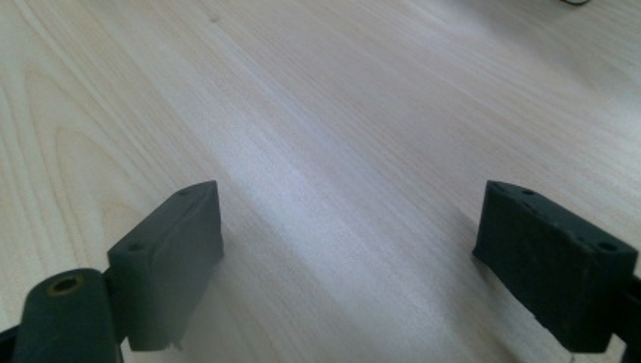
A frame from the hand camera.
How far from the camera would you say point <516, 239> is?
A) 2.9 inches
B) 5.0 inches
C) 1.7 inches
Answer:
A
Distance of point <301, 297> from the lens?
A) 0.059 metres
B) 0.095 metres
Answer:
B
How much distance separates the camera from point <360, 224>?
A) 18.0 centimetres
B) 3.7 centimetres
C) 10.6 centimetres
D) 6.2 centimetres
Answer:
C
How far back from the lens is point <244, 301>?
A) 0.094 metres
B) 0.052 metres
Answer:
A
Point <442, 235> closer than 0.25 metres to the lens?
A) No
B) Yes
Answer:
B
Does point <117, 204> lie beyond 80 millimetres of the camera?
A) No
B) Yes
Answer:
B
